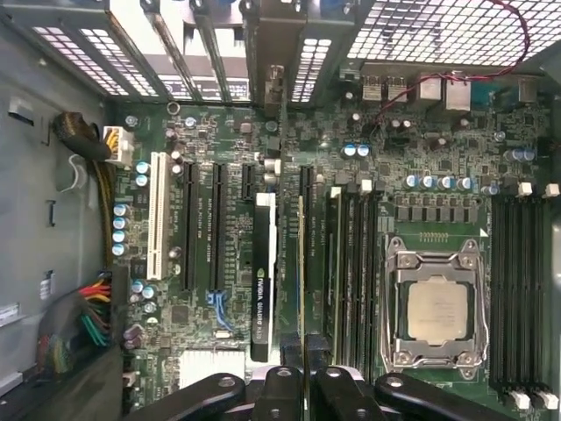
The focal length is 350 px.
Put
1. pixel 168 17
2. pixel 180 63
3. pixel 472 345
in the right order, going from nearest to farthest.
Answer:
1. pixel 168 17
2. pixel 180 63
3. pixel 472 345

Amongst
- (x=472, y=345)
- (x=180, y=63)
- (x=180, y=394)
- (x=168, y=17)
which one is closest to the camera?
(x=180, y=394)

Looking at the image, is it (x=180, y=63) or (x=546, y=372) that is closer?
(x=180, y=63)

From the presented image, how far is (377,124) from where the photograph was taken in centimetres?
25.2

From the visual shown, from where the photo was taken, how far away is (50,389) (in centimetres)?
15.7

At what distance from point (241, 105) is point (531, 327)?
26.7 centimetres

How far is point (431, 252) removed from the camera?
0.249 m

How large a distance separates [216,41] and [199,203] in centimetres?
11.5

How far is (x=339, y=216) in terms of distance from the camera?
246 millimetres

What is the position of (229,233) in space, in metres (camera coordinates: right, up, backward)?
(-0.035, -0.013, -0.247)

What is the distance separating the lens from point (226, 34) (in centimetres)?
15.8

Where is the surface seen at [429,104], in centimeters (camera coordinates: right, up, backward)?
(10.4, 7.7, -23.9)

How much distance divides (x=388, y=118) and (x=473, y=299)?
14.5 centimetres

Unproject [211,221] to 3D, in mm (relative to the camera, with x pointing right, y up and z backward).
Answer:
(-48, -4, -246)

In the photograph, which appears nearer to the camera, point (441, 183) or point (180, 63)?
point (180, 63)

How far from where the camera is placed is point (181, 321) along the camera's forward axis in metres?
0.244

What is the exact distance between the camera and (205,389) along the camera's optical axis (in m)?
0.101

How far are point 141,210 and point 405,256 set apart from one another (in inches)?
7.45

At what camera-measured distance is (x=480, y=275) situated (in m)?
0.251

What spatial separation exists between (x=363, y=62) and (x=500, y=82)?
103 mm

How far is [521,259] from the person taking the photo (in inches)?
9.98

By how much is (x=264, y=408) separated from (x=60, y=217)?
16.6cm

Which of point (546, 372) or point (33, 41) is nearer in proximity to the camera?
point (33, 41)
